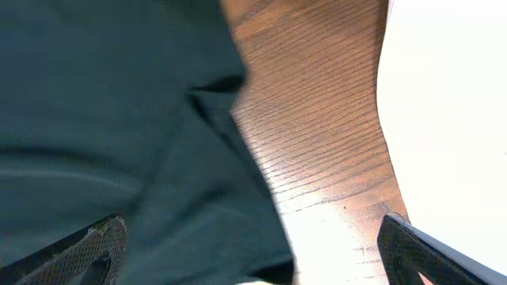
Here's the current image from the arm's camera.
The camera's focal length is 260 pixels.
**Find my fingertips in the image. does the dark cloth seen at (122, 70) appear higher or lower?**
Higher

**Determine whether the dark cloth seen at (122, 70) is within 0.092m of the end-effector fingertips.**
No

